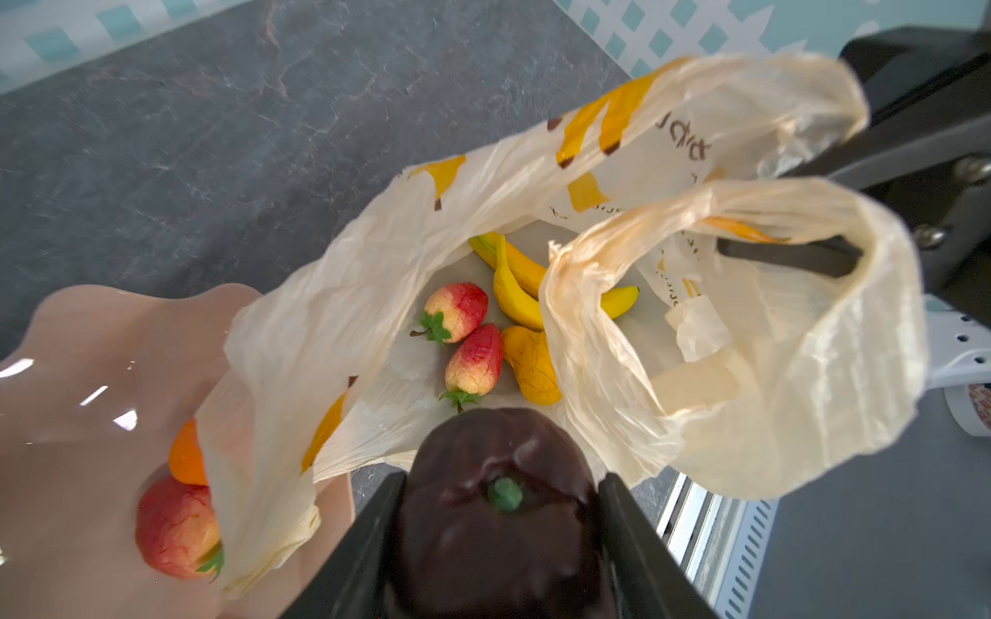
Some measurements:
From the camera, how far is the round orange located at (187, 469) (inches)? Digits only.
8.8
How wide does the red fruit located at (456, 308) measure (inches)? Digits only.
2.1
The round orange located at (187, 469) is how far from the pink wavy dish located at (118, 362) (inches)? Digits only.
3.8
